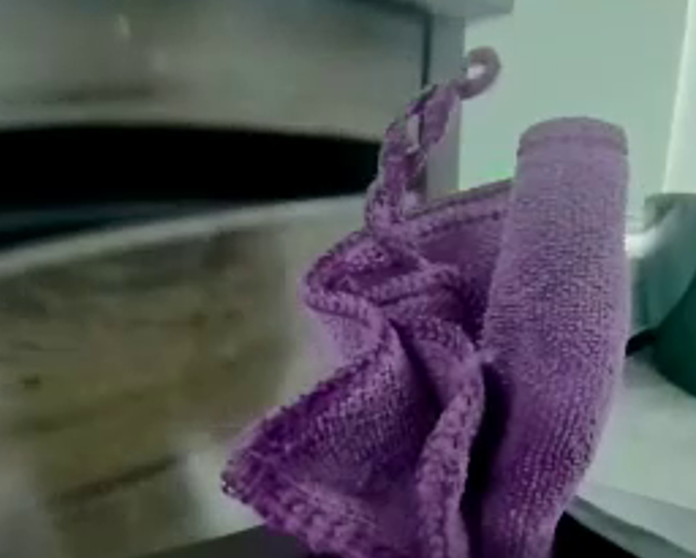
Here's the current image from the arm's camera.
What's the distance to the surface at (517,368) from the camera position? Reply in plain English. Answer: The surface at (517,368) appears at a camera distance of 7 centimeters.
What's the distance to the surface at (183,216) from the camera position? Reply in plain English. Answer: The surface at (183,216) appears at a camera distance of 14 centimeters.
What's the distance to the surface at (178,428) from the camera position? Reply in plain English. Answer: The surface at (178,428) appears at a camera distance of 16 centimeters.
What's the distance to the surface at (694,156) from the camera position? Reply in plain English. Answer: The surface at (694,156) appears at a camera distance of 152 centimeters.
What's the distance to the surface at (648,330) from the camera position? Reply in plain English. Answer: The surface at (648,330) appears at a camera distance of 123 centimeters.
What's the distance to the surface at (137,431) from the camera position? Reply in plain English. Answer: The surface at (137,431) appears at a camera distance of 15 centimeters.
